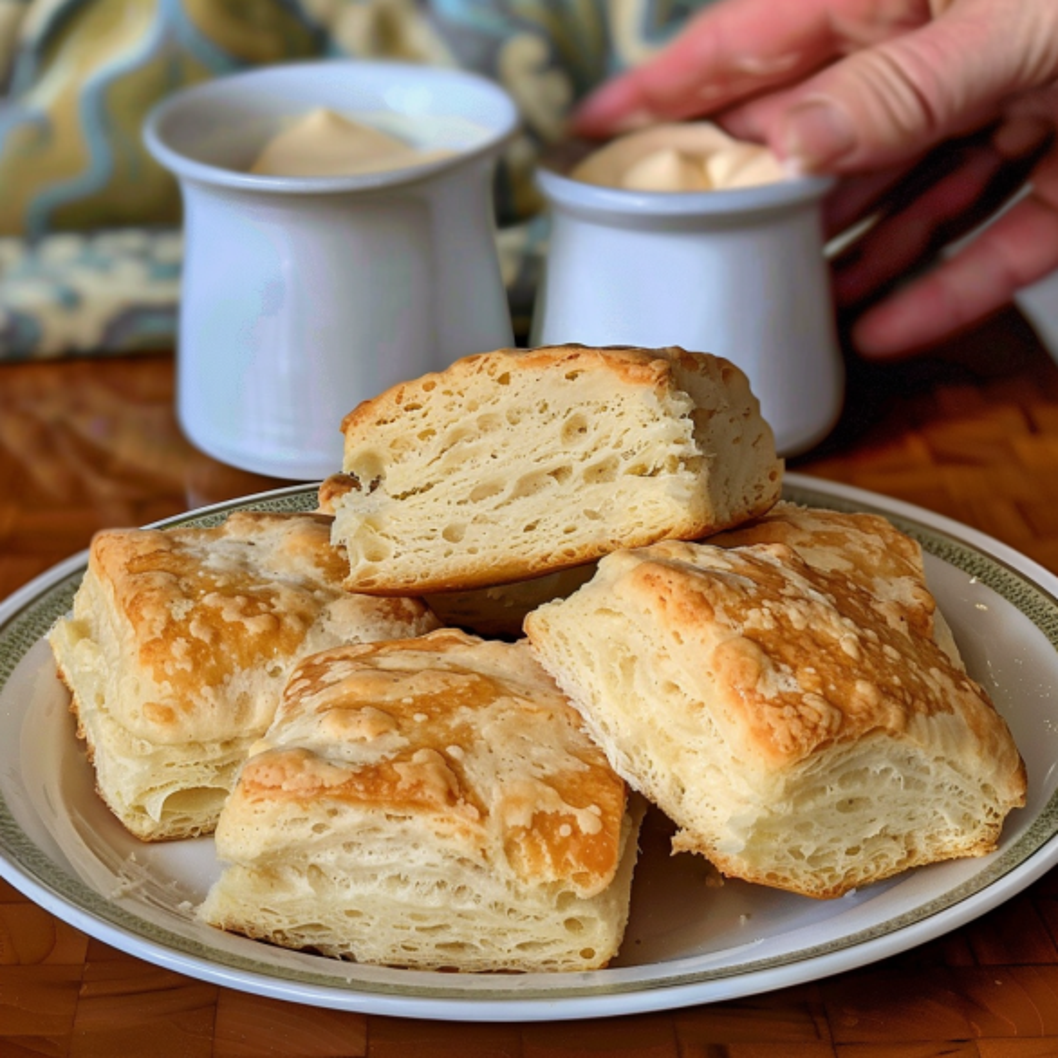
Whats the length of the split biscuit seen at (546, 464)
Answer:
7.4 cm
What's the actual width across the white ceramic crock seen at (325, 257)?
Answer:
8.6 cm
